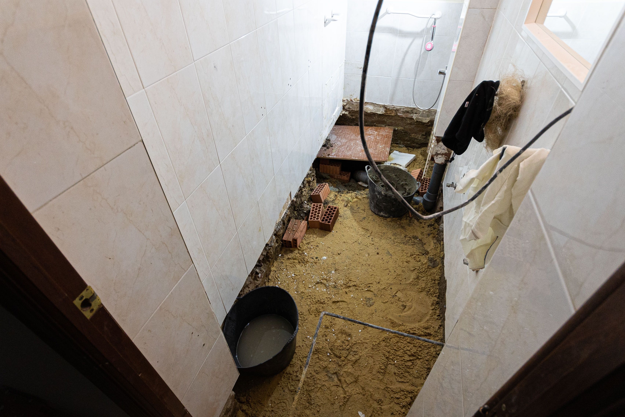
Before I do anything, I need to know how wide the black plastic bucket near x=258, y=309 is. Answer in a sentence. The real-world width of the black plastic bucket near x=258, y=309 is close to 36cm.
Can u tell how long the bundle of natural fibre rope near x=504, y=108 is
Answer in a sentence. Tip to tip, the bundle of natural fibre rope near x=504, y=108 measures about 32cm.
